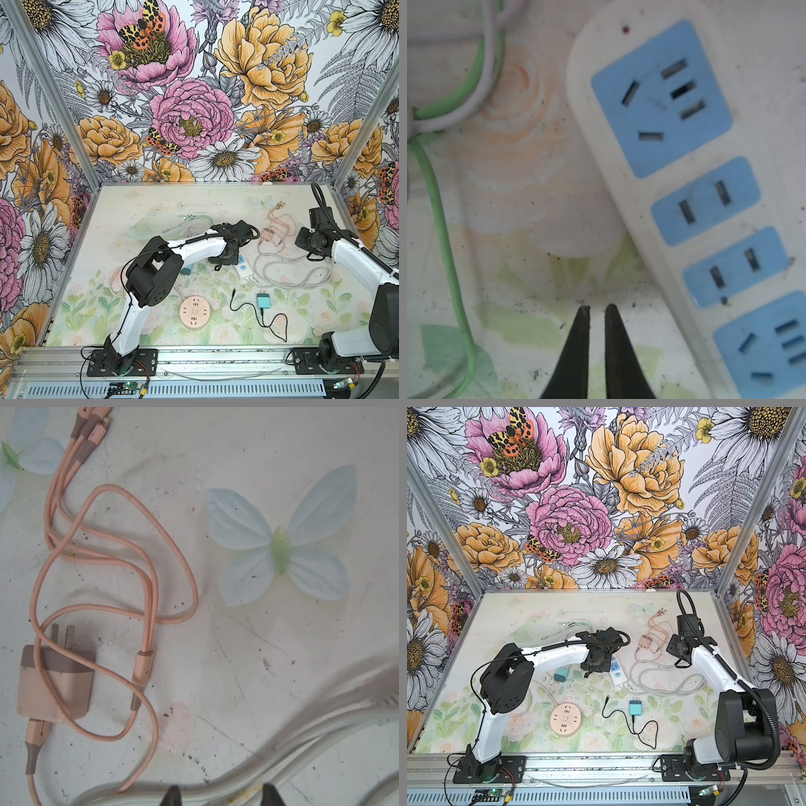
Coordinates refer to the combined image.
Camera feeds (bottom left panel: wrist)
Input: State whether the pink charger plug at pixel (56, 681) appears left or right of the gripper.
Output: left
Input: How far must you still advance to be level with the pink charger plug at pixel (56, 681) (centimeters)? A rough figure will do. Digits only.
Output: 9
